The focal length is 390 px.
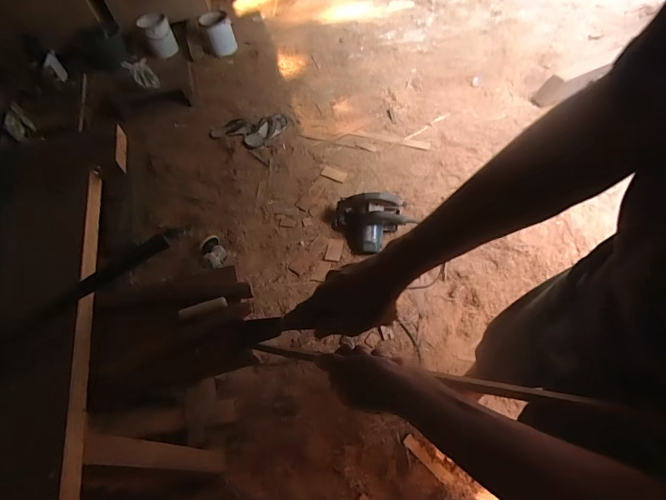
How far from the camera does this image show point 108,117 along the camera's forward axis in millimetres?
1705

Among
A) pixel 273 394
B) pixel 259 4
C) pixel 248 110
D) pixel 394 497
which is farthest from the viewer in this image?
pixel 259 4

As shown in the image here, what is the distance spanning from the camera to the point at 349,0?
2.21m

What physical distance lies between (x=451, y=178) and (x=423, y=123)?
1.171 feet

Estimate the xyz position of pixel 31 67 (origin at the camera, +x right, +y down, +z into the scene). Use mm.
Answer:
(-1378, -831, 1764)

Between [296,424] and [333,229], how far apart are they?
70.3cm

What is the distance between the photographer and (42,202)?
0.83 meters

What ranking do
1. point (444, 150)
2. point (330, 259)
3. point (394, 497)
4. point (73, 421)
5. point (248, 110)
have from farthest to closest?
point (248, 110) > point (444, 150) > point (330, 259) > point (394, 497) > point (73, 421)

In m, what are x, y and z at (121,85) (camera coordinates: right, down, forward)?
(-0.957, -0.741, 1.744)

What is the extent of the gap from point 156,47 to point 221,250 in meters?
1.37

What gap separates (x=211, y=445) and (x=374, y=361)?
0.68m

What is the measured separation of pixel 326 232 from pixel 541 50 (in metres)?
1.32

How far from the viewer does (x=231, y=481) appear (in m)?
0.91

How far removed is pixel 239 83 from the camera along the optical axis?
6.587 ft

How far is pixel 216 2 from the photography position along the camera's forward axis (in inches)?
87.23

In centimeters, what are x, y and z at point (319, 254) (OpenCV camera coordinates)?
(-4.9, 1.7, 140.8)

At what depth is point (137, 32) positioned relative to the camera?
200.2 centimetres

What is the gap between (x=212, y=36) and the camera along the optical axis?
1.98 m

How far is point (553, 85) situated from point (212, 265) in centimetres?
156.6

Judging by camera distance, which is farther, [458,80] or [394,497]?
[458,80]

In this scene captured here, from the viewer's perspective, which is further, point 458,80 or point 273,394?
point 458,80

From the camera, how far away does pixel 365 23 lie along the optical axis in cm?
204.5

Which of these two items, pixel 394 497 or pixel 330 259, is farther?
pixel 330 259
